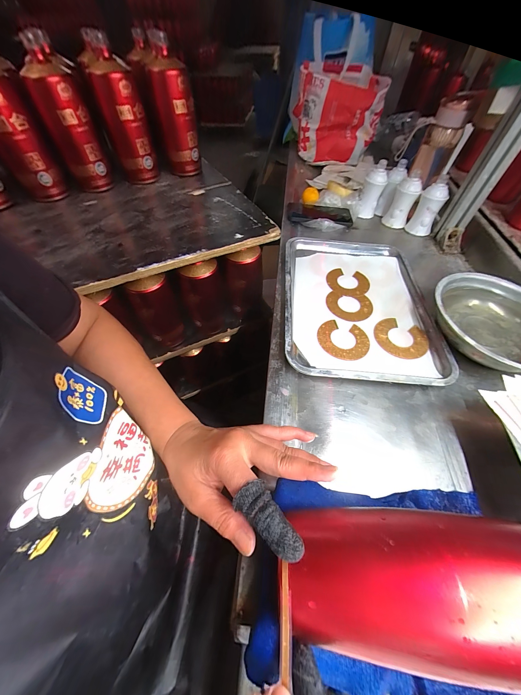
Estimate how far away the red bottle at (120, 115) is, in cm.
49.6
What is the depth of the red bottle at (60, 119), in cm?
46.4
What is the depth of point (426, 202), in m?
0.559
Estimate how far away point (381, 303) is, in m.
0.429
